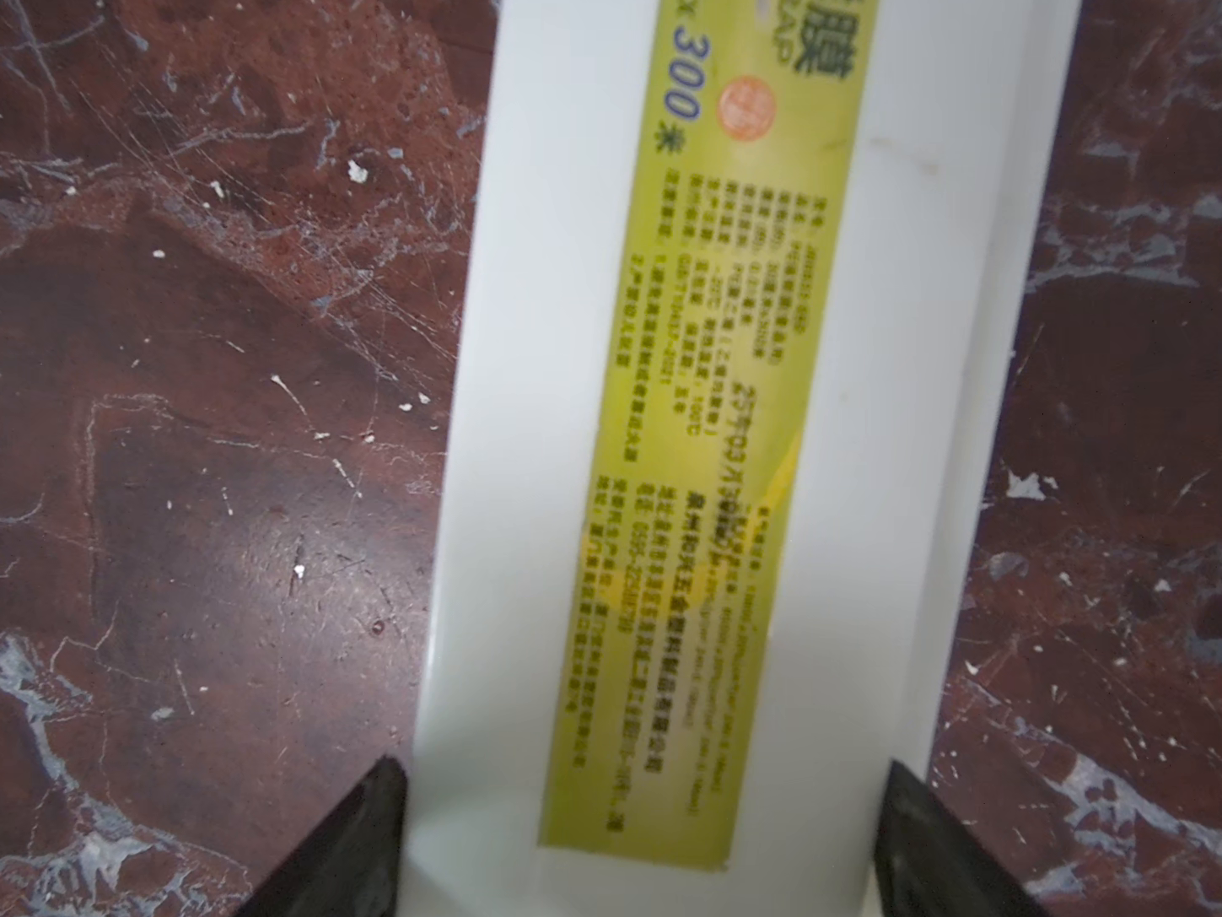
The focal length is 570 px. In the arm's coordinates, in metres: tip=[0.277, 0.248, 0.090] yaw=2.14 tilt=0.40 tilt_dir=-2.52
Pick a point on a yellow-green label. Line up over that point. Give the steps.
Yellow-green label: pixel (761, 56)
Going straight down, the gripper lands at: (638, 781)
Offset right in the picture: about 0.016 m
Offset up in the picture: about 0.104 m
Picture right, in the arm's axes = (cos(yaw), sin(yaw)) = (cos(2.14), sin(2.14)) = (-0.539, 0.842)
Picture up, in the arm's axes = (-sin(yaw), cos(yaw)) = (-0.842, -0.539)
Move = offset right * picture right + offset up * picture up = 0.016 * (-0.539, 0.842) + 0.104 * (-0.842, -0.539) = (-0.096, -0.043) m
New position = tip + move = (0.277, 0.248) + (-0.096, -0.043) = (0.181, 0.205) m
Distance to move = sqrt((-0.096)^2 + (-0.043)^2) = 0.105 m
Lined up before moving (within 0.02 m)? 0.105 >= 0.02, so no
